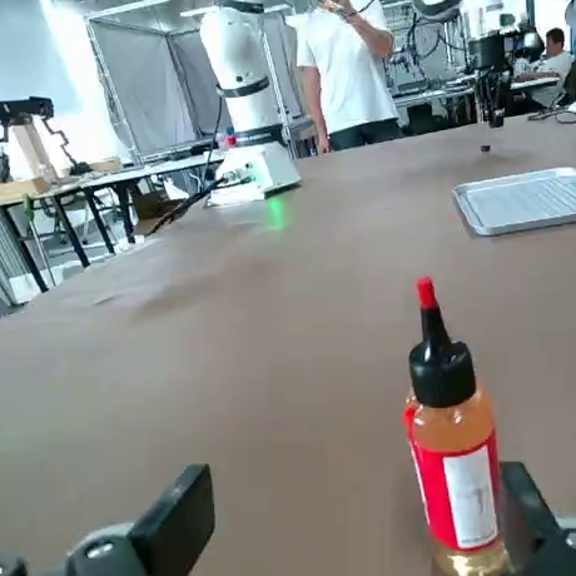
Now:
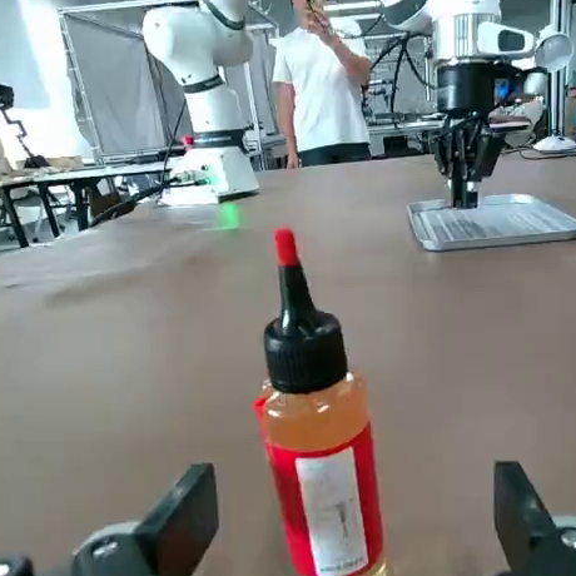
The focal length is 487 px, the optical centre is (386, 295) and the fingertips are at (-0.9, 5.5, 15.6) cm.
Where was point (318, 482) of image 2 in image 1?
[460, 475]
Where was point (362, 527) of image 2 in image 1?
[493, 507]
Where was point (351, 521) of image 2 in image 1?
[485, 503]
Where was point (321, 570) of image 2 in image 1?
[461, 541]
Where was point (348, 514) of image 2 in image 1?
[483, 498]
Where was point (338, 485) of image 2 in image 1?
[475, 476]
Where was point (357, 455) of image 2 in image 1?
[489, 452]
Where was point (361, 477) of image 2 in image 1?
[492, 469]
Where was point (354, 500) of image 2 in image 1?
[488, 487]
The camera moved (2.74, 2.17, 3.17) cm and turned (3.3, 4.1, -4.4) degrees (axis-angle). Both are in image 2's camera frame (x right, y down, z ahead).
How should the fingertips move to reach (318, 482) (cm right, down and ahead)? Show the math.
In image 1: (460, 475)
Lens distortion: small
With the camera's turn undone = (460, 475) rotated by (-3.3, -4.1, 4.4) degrees = (411, 510)
Shift in x = 411 - 318 = 93 px
Pixels from centre = 411 - 386 = 25 px
Depth = (focal length · move right - pixels from centre · move ahead) / shift = (487 · 2.74 - 25 · 3.17) / 93 = (1334.38 - 79.25) / 93 = 1255.13 / 93 = 13.5 cm
Right of the camera = (x - centre x) · depth / focal length = (318 - 386) · 13.5 / 487 = -1.9 cm
Down from the camera = (y - centre y) · depth / focal length = (482 - 295) · 13.5 / 487 = 5.2 cm
Offset = (right, down, depth) - fingertips = (-1.9, 5.2, 13.5) - (-0.9, 5.5, 15.6) = (-1.0, -0.3, -2.1) cm
Between the fingers? yes
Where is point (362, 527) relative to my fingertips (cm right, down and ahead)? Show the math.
In image 1: (493, 507)
Lens distortion: small
With the camera's turn undone = (493, 507) rotated by (-3.3, -4.1, 4.4) degrees = (442, 545)
Shift in x = 442 - 362 = 80 px
Pixels from centre = 442 - 386 = 56 px
Depth = (focal length · move right - pixels from centre · move ahead) / shift = (487 · 2.74 - 56 · 3.17) / 80 = (1334.38 - 177.52) / 80 = 1156.86 / 80 = 14.5 cm
Right of the camera = (x - centre x) · depth / focal length = (362 - 386) · 14.5 / 487 = -0.7 cm
Down from the camera = (y - centre y) · depth / focal length = (527 - 295) · 14.5 / 487 = 6.9 cm
Offset = (right, down, depth) - fingertips = (-0.7, 6.9, 14.5) - (-0.9, 5.5, 15.6) = (0.2, 1.4, -1.1) cm
Between the fingers? maybe
